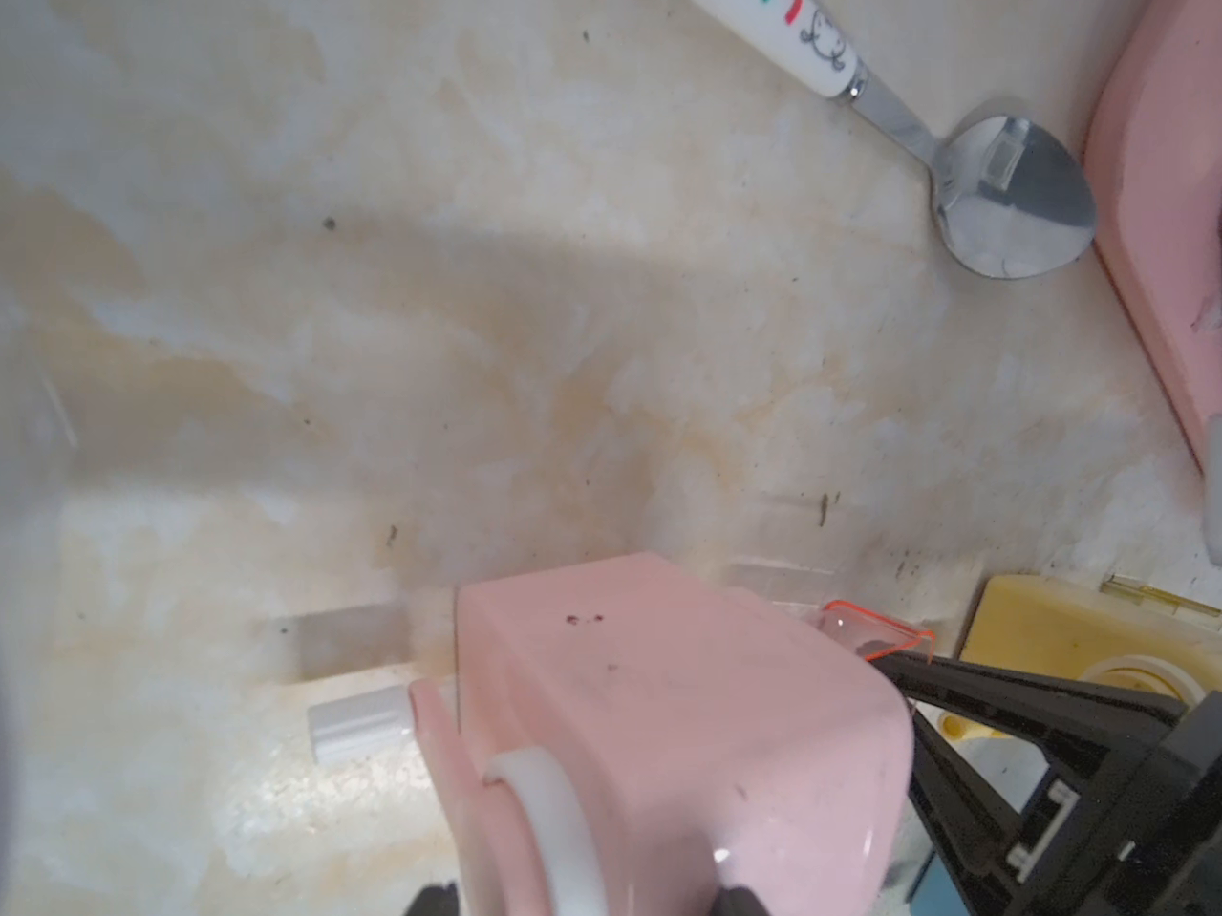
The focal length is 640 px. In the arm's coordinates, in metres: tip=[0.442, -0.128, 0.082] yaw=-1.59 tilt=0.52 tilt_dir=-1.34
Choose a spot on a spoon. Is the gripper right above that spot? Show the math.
Spoon: at (1014, 201)
Going straight down, the gripper lands at: (557, 890)
Error right in the picture ≈ 0.170 m
Error up in the picture ≈ 0.099 m
Picture right, in the arm's axes = (cos(yaw), sin(yaw)) = (cos(-1.59), sin(-1.59)) = (-0.019, -1.000)
Picture up, in the arm's axes = (-sin(yaw), cos(yaw)) = (1.000, -0.019)
Move = error right × picture right + error up × picture up = 0.170 × (-0.019, -1.000) + 0.099 × (1.000, -0.019) = (0.096, -0.172) m
Target = tip + move = (0.442, -0.128) + (0.096, -0.172) = (0.538, -0.300) m
Length of the move = √(0.096² + (-0.172)²) = 0.197 m
Lined up (within 0.02 m)? 0.197 ≥ 0.02, so no
